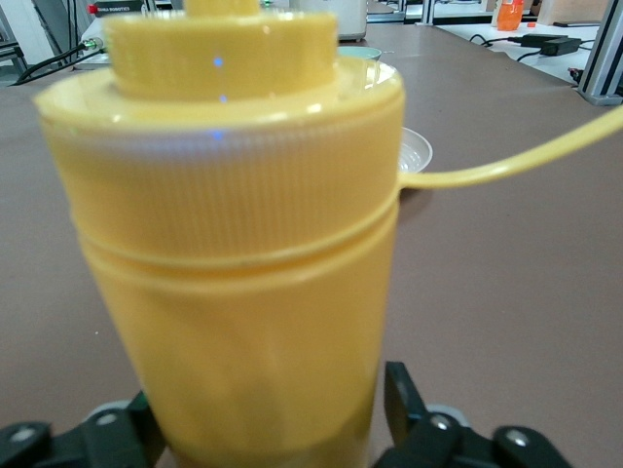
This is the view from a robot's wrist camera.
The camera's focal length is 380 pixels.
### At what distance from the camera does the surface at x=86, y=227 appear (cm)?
8.0 cm or so.

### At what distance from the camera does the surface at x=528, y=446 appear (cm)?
9.5 cm or so.

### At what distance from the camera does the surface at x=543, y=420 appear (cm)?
17.5 cm or so.

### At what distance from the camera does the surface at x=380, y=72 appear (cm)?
14.0 cm or so.

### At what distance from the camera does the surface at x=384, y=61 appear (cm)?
90.9 cm or so.

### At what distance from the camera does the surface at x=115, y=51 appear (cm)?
7.1 cm or so.

